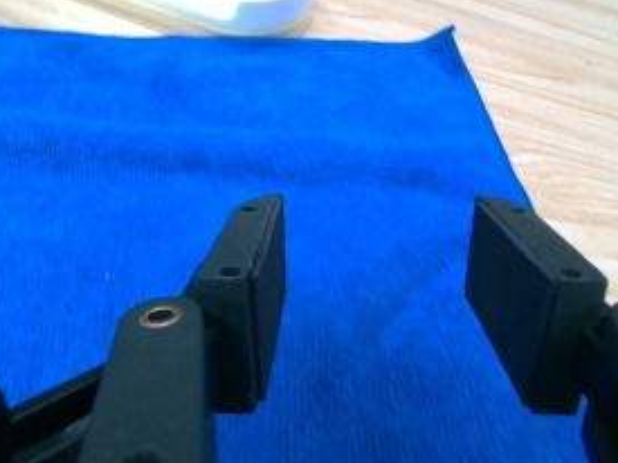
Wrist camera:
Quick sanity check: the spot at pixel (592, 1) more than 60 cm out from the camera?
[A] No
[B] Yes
A
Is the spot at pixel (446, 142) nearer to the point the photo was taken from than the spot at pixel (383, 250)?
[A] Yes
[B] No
B
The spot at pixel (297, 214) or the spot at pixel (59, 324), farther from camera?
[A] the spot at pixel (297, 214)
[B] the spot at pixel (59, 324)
A
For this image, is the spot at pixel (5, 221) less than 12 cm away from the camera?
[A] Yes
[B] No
B
